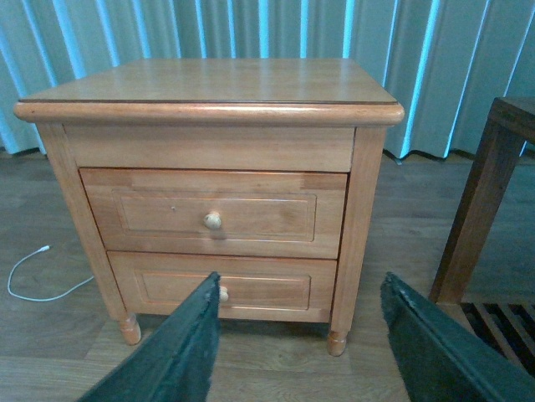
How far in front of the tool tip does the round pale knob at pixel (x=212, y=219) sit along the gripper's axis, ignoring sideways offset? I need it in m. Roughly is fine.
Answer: about 0.32 m
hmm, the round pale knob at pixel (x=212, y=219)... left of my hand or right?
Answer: left
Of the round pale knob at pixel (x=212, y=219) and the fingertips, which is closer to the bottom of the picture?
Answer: the fingertips
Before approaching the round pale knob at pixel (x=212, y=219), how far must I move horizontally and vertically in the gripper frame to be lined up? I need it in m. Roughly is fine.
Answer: left 0.09 m / down 0.18 m
